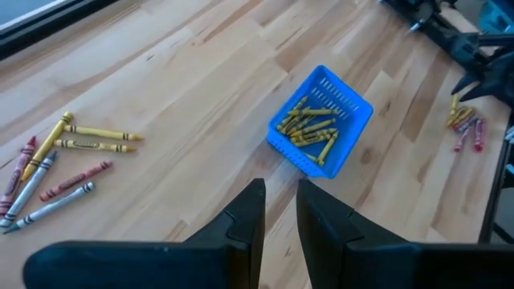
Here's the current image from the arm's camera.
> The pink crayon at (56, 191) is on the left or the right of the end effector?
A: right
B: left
B
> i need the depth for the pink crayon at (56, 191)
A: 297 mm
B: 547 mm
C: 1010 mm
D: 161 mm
A
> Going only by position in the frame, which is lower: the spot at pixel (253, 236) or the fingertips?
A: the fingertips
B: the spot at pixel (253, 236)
B
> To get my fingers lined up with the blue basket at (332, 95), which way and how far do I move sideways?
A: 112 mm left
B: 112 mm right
B
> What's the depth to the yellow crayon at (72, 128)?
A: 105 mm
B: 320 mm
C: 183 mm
B
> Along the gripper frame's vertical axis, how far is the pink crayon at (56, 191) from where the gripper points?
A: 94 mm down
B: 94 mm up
A
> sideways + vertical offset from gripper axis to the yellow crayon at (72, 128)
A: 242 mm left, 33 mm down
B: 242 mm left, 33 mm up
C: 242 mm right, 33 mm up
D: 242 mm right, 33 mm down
A
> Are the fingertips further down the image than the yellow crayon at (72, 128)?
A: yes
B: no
A
